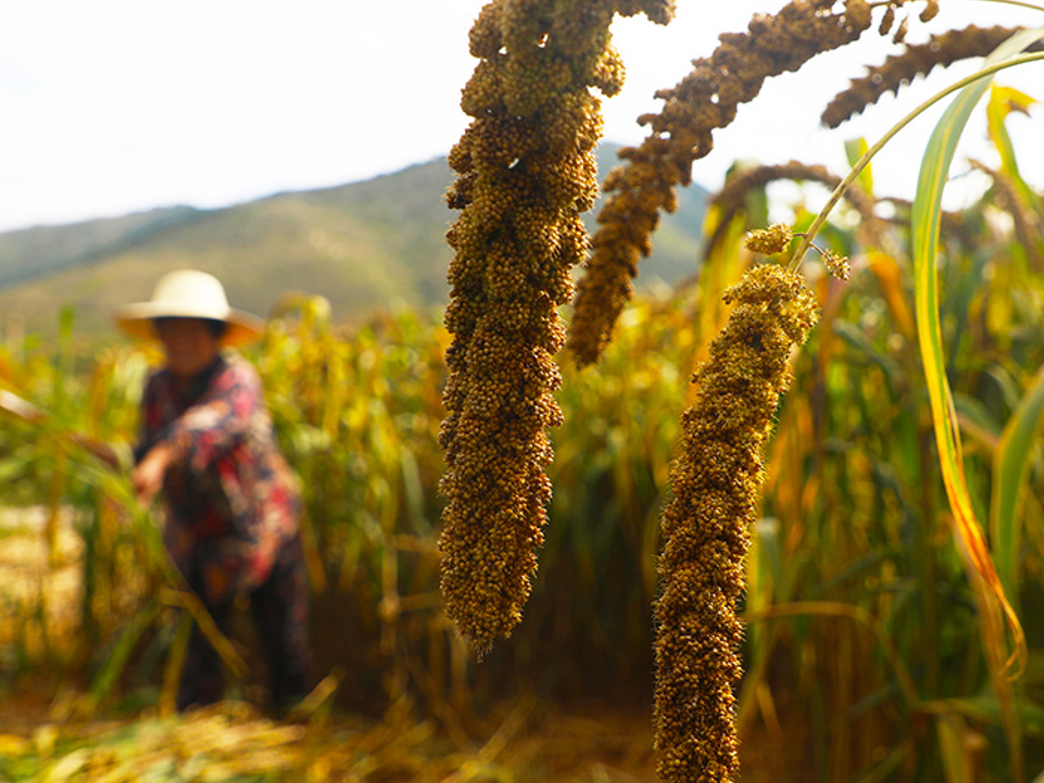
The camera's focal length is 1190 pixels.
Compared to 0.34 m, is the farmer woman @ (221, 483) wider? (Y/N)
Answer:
Y
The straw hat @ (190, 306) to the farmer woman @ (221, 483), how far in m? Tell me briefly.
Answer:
The distance from the straw hat @ (190, 306) to the farmer woman @ (221, 483) is 0.67 m.
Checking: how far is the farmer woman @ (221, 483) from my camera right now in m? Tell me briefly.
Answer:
Along the camera's viewing axis, the farmer woman @ (221, 483) is 3.88 m out.
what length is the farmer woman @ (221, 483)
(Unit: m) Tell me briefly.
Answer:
A ruler laid along the farmer woman @ (221, 483) would read about 1.51 m.
